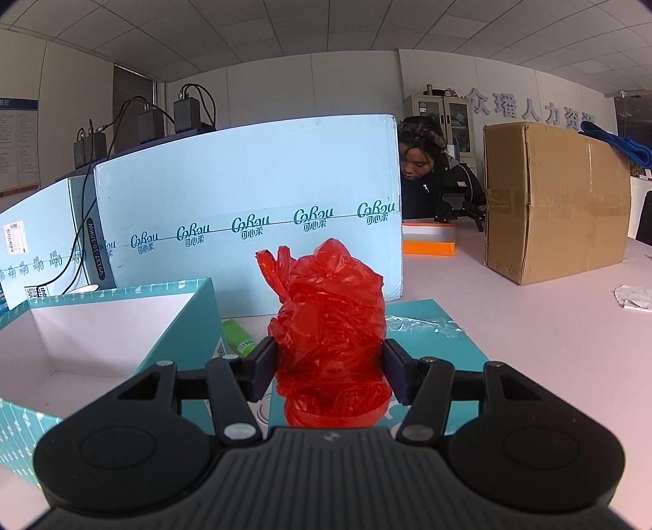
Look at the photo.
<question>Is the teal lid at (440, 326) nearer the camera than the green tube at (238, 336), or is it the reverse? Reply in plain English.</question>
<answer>Pretty sure it's the teal lid.</answer>
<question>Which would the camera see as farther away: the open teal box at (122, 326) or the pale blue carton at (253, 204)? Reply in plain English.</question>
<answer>The more distant is the pale blue carton.</answer>
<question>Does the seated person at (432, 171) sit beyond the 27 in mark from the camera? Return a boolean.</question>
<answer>true</answer>
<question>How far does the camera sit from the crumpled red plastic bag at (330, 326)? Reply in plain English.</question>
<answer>It's about 4.7 in away.</answer>
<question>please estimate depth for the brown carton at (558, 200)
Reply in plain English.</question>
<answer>Depth: 15.0 in.</answer>
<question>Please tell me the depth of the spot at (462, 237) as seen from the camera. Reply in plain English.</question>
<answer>The camera is 28.7 in from the spot at (462, 237).</answer>
